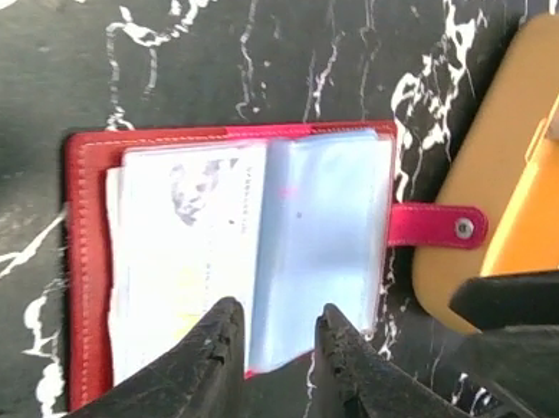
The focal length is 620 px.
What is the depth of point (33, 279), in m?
0.182
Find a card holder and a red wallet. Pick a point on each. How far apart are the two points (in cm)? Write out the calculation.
Card holder: pixel (312, 243), depth ≈ 25.1 cm
Red wallet: pixel (421, 224), depth ≈ 30.2 cm
Offset across the image ≈ 5.6 cm
Depth offset = 30.2 − 25.1 = 5.1 cm
Distance = √(offset across the image² + depth offset²) = √(5.6² + 5.1²) = 7.6 cm
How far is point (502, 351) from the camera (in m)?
0.177
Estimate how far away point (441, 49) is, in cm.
29.9
